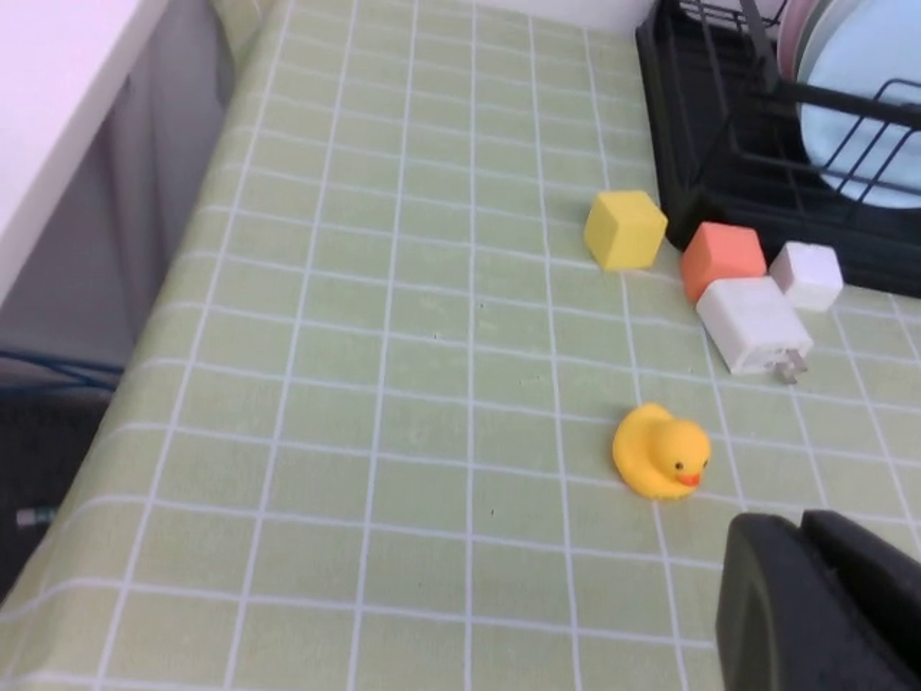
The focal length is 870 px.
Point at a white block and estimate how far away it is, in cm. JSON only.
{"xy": [803, 269], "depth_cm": 54.7}
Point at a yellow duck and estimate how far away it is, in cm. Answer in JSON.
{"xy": [659, 449], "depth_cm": 42.1}
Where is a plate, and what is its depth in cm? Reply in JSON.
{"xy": [871, 49], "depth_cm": 60.5}
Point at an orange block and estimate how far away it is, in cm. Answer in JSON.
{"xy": [721, 251], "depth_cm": 53.0}
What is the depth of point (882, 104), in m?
0.49
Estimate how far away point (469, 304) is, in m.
0.50
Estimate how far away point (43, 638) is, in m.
0.34
